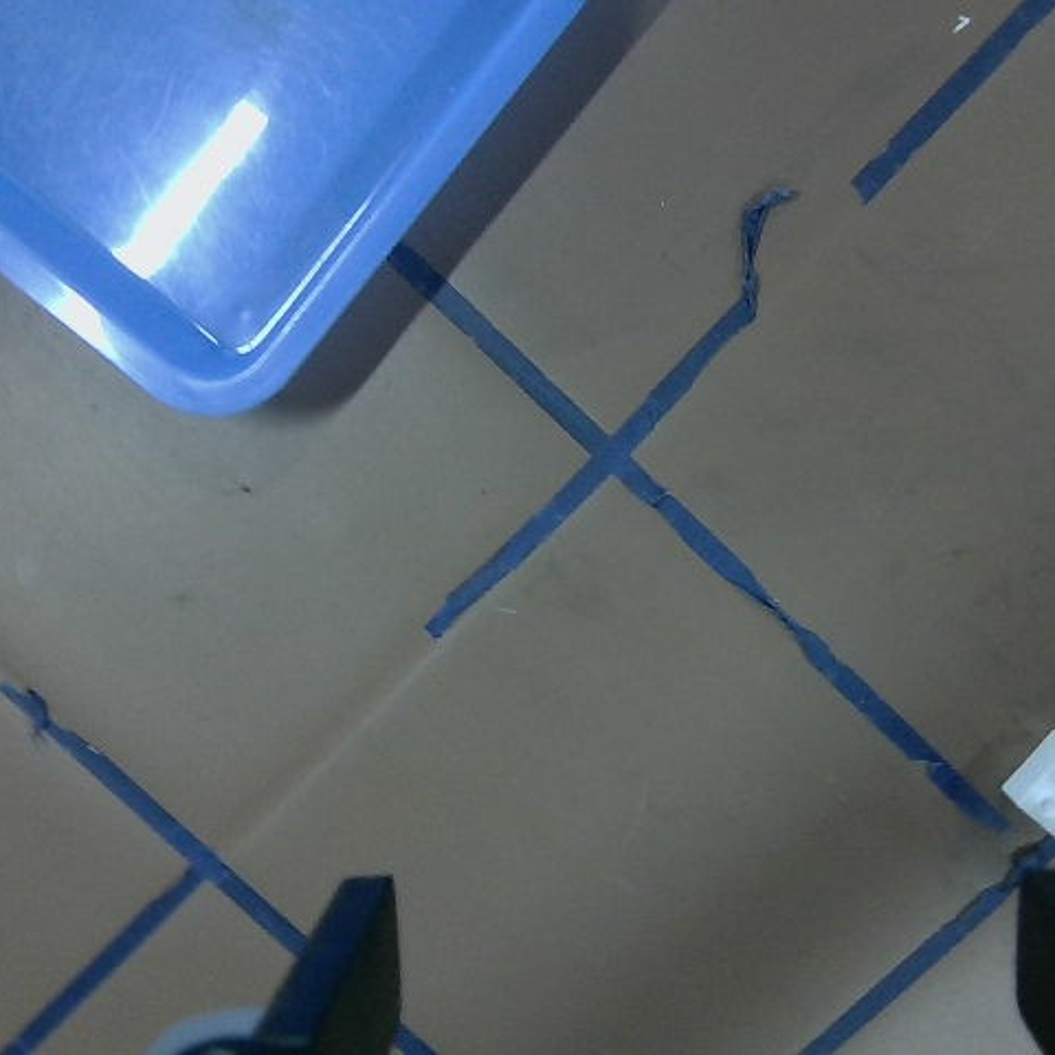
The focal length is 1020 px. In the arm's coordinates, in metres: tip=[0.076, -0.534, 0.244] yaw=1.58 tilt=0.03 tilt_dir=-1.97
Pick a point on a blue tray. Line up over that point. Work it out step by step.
Blue tray: at (190, 174)
Going straight down, the gripper lands at: (675, 624)
Offset right in the picture ≈ -0.181 m
Offset up in the picture ≈ 0.176 m
Picture right, in the arm's axes = (cos(yaw), sin(yaw)) = (cos(1.58), sin(1.58)) = (-0.009, 1.000)
Picture up, in the arm's axes = (-sin(yaw), cos(yaw)) = (-1.000, -0.009)
Move = offset right × picture right + offset up × picture up = -0.181 × (-0.009, 1.000) + 0.176 × (-1.000, -0.009) = (-0.174, -0.183) m
New position = tip + move = (0.076, -0.534) + (-0.174, -0.183) = (-0.098, -0.717) m
Length of the move = √((-0.174)² + (-0.183)²) = 0.253 m
Lined up to begin with (within 0.02 m)? 0.253 ≥ 0.02, so no
